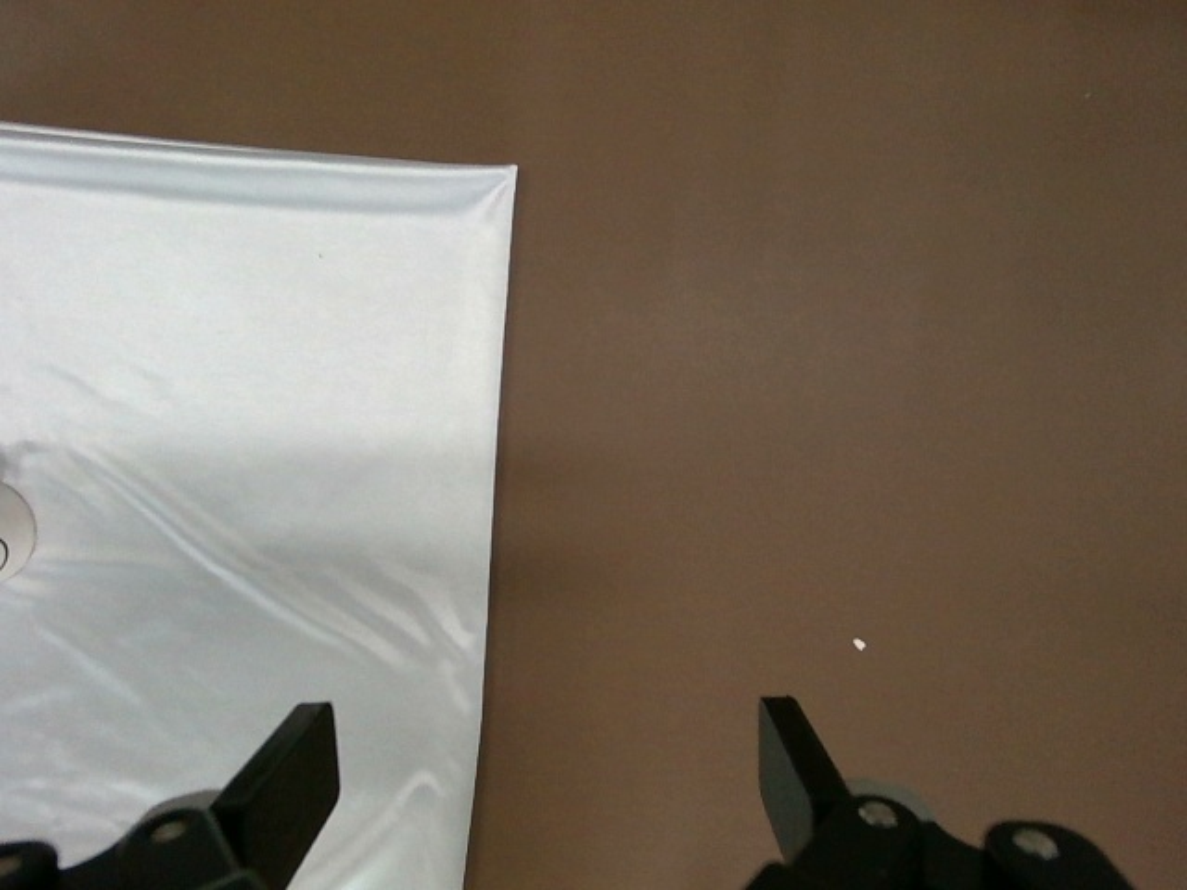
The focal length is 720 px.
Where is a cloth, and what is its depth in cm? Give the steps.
Location: (212, 501)
Edge pixels: (27, 499), (489, 529)
Size in the image = √((489 - 27)² + (529 - 499)²) = 463 px
Actual size ≈ 35.4 cm
Distance from the camera = focal length × actual size / size in the image = 720 × 35.4 / 463 = 55.0 cm
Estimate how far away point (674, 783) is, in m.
0.587
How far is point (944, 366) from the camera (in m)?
0.555
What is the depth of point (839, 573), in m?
0.570
